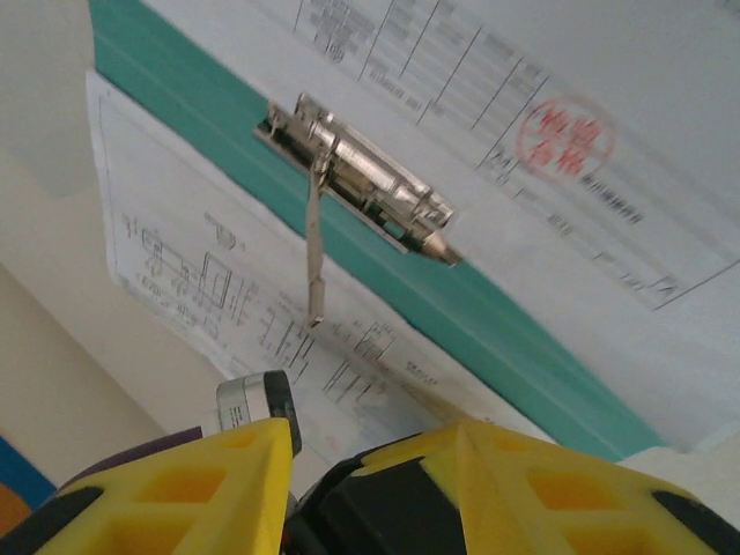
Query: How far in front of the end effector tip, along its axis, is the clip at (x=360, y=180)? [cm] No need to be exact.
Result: About 11 cm.
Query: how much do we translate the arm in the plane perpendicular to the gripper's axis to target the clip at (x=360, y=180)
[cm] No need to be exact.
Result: Correction is 1 cm to the left and 3 cm up.
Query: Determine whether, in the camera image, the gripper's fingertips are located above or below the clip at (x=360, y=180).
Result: In the camera image, the gripper's fingertips are below the clip at (x=360, y=180).
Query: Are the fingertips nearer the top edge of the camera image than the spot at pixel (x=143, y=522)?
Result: Yes.
